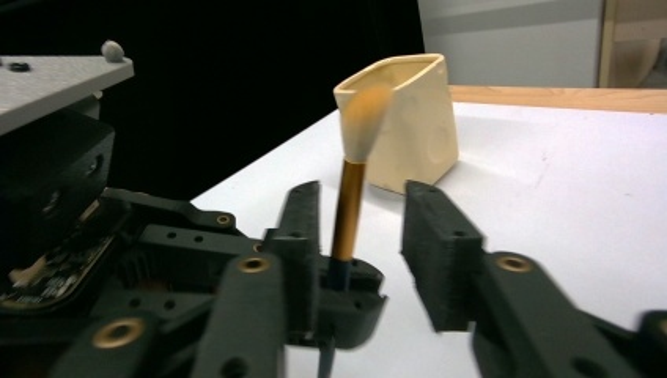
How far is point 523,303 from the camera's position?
2.30 inches

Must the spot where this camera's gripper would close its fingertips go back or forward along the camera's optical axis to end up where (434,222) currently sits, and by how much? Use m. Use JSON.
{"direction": "back", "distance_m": 0.032}

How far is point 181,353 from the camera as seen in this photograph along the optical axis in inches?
2.42

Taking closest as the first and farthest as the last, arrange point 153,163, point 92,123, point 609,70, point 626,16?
point 92,123
point 153,163
point 626,16
point 609,70

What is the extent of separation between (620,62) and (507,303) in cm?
159.6

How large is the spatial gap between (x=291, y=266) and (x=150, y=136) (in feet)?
3.01

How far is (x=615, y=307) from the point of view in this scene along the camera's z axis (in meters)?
0.19

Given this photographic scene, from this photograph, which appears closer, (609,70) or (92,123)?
(92,123)

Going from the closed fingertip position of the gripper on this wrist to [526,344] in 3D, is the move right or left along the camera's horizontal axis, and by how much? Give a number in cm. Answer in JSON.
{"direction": "right", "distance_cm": 2.1}

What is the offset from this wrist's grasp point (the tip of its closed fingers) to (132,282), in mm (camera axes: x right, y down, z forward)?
(-82, 28, 12)

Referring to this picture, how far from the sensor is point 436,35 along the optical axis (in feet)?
4.95

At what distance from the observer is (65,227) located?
0.12 m

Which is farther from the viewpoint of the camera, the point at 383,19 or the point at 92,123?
the point at 383,19

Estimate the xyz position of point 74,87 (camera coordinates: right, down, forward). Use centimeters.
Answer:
(-8.0, -3.1, 10.5)

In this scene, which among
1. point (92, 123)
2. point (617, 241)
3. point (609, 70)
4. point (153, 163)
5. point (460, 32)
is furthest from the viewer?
point (460, 32)

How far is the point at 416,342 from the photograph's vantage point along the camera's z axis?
20.8cm

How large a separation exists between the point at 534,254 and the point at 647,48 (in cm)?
167.9

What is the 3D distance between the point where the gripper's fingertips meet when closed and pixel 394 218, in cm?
20.5

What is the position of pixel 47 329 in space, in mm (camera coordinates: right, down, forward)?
(-71, 35, 85)

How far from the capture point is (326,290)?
0.376ft

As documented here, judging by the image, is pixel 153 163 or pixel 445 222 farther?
pixel 153 163

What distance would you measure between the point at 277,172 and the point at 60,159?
365 millimetres

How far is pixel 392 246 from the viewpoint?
0.923 feet

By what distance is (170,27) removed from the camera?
32.94 inches

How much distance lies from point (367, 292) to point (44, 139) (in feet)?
0.38

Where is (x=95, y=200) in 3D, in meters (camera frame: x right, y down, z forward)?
(-0.091, 0.005, 0.131)

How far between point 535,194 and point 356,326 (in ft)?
0.76
